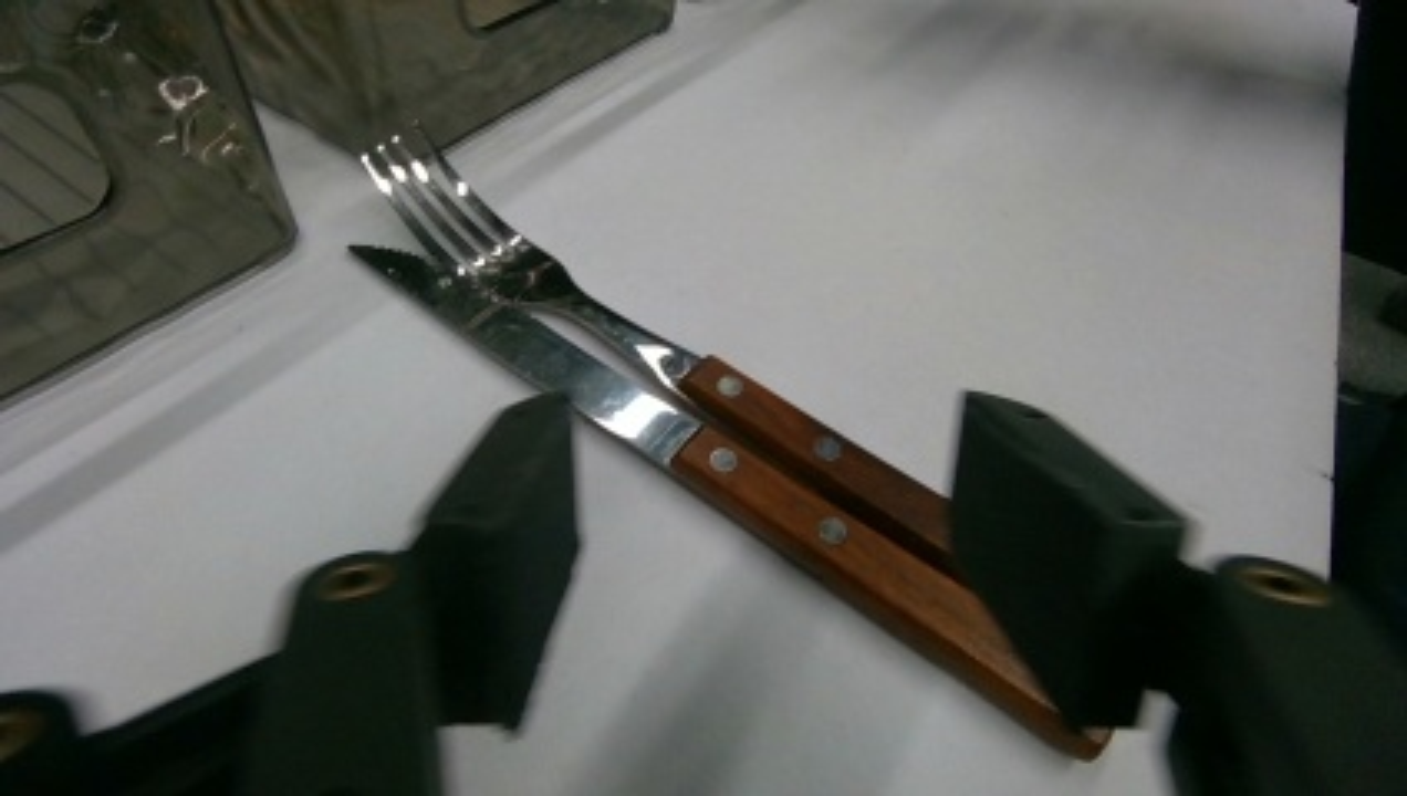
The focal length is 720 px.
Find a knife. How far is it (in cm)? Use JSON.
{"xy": [897, 588], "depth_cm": 14.3}
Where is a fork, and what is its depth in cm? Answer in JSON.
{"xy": [486, 257], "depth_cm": 19.5}
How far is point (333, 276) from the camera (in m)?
0.186
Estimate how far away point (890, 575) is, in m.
0.144
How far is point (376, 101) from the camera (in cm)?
19.5
